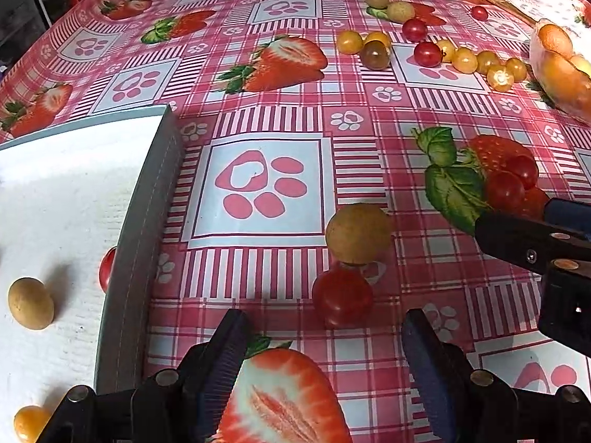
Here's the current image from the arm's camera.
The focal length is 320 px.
Q1. In this wrist-camera shot, is the yellow fruit at pixel <357, 234> to the right or the left of the white tray at pixel <106, 192>?
A1. Right

Q2. What horizontal direction, left or right, takes the dark red tomato at pixel <343, 298> to the white tray at pixel <106, 192> in this picture?
A2. Left

Q3. Moving the red cherry tomato at pixel <502, 189> toward the yellow fruit at pixel <357, 234>: is that a move to the left or to the right in this view?
A3. Left

Q4. Is the yellow fruit at pixel <357, 234> too wide for fingers limited to a 0.01 meters opening?
A4. Yes

